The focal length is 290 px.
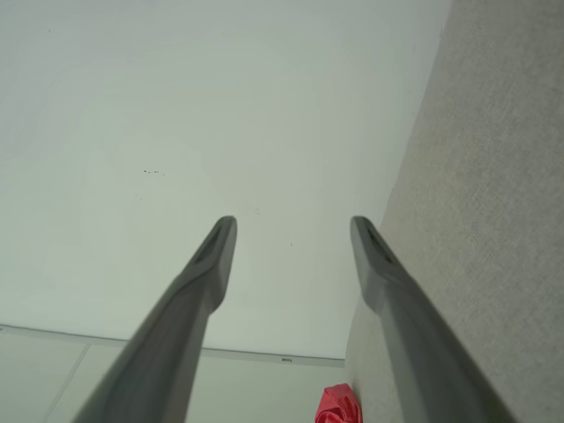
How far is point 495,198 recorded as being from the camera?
0.199 m

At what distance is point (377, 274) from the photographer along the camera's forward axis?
0.081m

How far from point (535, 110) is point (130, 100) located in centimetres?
65.0

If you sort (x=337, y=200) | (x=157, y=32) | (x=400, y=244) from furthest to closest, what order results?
(x=337, y=200), (x=157, y=32), (x=400, y=244)

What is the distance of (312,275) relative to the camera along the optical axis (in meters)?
0.843

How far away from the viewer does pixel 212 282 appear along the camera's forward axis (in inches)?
3.34

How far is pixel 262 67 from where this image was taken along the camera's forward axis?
1.725 feet

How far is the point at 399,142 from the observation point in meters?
0.580

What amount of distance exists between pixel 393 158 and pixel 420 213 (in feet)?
1.042

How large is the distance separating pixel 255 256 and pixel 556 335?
715mm

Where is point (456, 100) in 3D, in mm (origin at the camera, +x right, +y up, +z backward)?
(164, 104, -261)

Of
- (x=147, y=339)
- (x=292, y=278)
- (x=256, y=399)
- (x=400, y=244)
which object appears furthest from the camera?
(x=256, y=399)

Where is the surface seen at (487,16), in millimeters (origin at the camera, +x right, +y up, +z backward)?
(169, 161, -221)

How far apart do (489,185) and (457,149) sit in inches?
2.35

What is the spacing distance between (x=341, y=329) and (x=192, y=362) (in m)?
1.019

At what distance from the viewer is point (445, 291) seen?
25.5 cm

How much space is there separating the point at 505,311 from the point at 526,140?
0.372ft

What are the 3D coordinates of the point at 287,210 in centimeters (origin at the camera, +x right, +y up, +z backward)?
(1.4, 0.4, -71.3)

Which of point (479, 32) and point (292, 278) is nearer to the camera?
point (479, 32)

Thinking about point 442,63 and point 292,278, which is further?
point 292,278

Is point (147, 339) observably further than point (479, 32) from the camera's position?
No

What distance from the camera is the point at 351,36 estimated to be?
1.574ft

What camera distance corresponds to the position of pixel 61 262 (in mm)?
920
